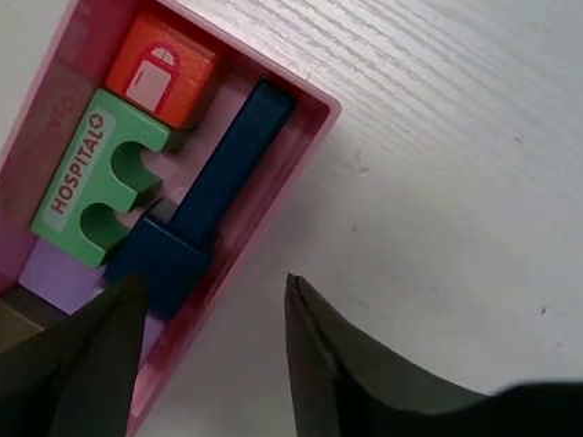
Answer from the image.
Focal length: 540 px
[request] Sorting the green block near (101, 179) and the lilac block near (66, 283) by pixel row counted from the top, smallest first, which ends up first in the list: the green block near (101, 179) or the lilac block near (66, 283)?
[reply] The green block.
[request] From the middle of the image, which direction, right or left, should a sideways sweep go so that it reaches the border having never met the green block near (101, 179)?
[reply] Right.
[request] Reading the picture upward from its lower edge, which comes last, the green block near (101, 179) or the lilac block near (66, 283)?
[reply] The green block.
